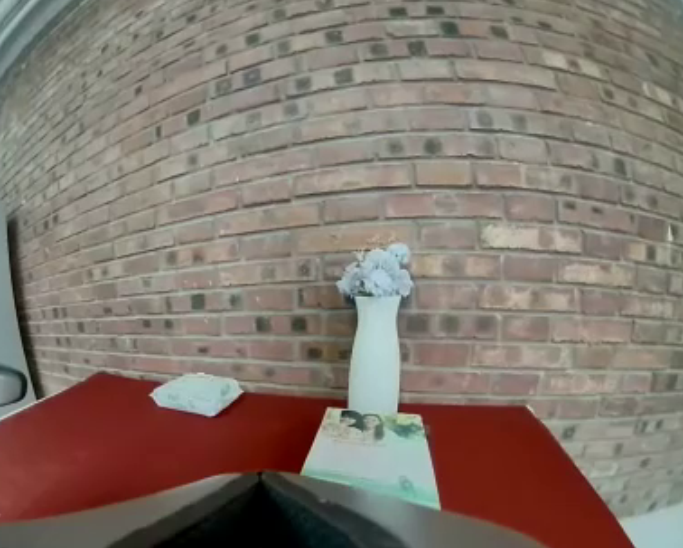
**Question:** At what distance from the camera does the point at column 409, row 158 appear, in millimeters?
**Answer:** It's about 563 millimeters away.

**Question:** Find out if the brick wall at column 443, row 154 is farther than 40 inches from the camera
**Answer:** No.

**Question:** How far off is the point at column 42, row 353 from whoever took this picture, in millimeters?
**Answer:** The camera is 683 millimeters from the point at column 42, row 353.

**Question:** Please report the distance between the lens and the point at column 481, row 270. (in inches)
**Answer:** About 21.7 inches.

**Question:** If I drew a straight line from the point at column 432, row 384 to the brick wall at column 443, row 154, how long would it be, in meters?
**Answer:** I get 0.458 meters.

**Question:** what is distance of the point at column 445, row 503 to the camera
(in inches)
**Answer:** Close to 11.2 inches.

